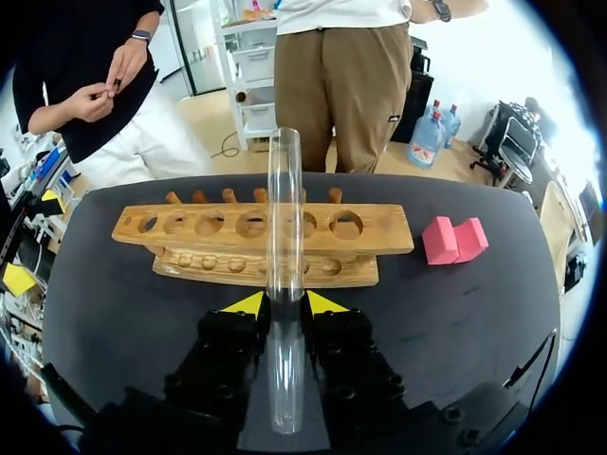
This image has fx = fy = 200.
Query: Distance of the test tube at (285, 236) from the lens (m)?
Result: ~0.105 m
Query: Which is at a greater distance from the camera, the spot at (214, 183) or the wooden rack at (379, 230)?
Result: the spot at (214, 183)
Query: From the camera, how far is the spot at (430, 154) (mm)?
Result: ~1172 mm
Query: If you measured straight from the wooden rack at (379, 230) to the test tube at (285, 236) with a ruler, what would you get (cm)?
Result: ~5.9 cm
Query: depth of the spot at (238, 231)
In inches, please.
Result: ~4.9 in
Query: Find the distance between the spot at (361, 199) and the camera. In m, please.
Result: ~0.238 m
